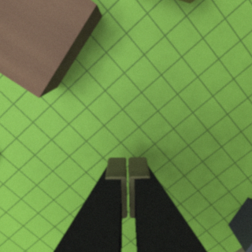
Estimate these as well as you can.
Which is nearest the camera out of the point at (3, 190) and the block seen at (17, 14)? block seen at (17, 14)
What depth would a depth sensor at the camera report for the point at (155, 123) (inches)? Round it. 6
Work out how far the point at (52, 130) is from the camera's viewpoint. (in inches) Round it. 6
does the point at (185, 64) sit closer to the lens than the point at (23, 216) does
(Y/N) Y
